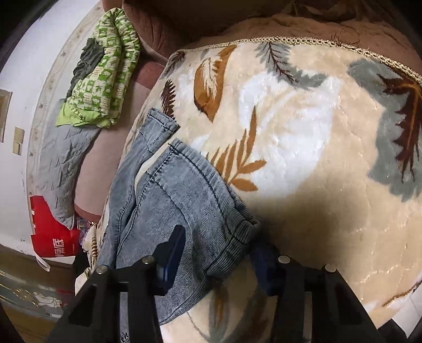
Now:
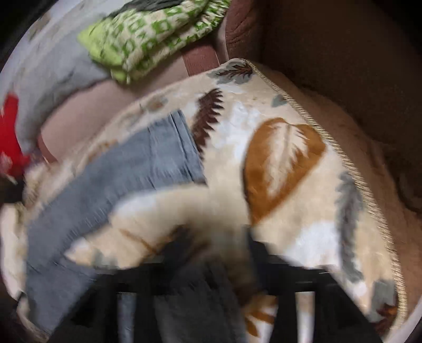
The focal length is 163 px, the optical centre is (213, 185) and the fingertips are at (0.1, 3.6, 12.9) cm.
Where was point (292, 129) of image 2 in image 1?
[212, 57]
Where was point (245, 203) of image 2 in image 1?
[203, 113]
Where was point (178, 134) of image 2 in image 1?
[156, 119]
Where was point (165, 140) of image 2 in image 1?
[151, 129]
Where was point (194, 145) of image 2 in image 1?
[166, 116]
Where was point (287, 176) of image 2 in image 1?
[216, 79]
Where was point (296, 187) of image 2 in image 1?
[224, 78]
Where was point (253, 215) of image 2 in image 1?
[211, 114]
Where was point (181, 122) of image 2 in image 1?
[156, 112]
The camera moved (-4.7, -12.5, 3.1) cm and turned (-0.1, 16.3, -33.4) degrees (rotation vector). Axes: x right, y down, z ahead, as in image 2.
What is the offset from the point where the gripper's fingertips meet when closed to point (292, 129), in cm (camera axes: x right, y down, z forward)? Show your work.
Match in image 1: (212, 57)
Lens distortion: too large to triangulate
Depth ≈ 19.2 cm
Right of the camera ≈ 10.7 cm
Down from the camera ≈ -7.5 cm
Offset = (right, down, depth) − fingertips = (10.7, -7.5, 19.2) − (0.1, 3.6, 12.9) = (10.6, -11.1, 6.3) cm
Between the fingers? no
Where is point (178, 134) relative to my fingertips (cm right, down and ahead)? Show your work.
Match in image 1: (156, 119)
Lens distortion: too large to triangulate
Depth ≈ 24.3 cm
Right of the camera ≈ -5.5 cm
Down from the camera ≈ -8.0 cm
Offset = (right, down, depth) − fingertips = (-5.5, -8.0, 24.3) − (0.1, 3.6, 12.9) = (-5.6, -11.6, 11.4) cm
Between the fingers? no
